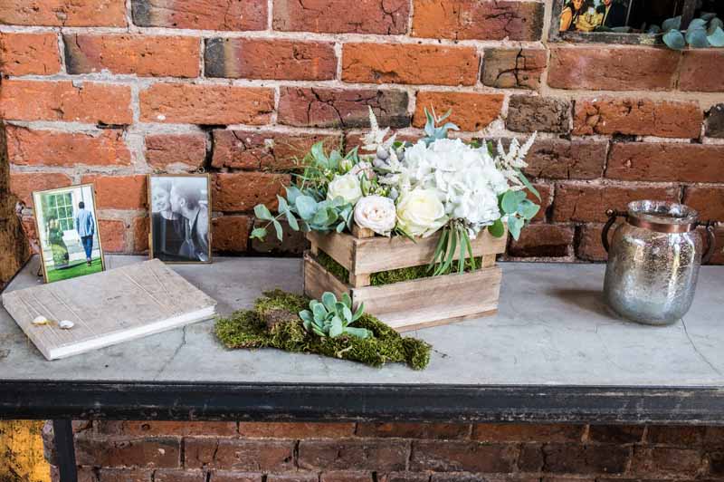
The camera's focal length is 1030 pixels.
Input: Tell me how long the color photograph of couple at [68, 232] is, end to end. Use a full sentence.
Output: End to end, the color photograph of couple at [68, 232] spans about 0.14 m.
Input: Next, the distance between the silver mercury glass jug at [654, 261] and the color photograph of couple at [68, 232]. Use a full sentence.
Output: The direct distance between the silver mercury glass jug at [654, 261] and the color photograph of couple at [68, 232] works out to 0.88 m.
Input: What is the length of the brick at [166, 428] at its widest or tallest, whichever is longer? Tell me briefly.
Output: Tip to tip, the brick at [166, 428] measures about 0.26 m.
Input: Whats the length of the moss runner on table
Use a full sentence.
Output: From one end to the other, the moss runner on table is roughly 0.30 m.
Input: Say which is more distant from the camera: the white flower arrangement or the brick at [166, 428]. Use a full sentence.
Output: Given the white flower arrangement and the brick at [166, 428], the farther one from the lens is the brick.
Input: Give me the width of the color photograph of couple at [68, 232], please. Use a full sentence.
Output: The color photograph of couple at [68, 232] has a width of 0.09 m.
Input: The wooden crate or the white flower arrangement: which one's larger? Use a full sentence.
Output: In actual size, the bigger of the white flower arrangement and the wooden crate is the white flower arrangement.
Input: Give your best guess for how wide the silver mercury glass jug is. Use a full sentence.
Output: For the silver mercury glass jug, the width is 0.14 m.
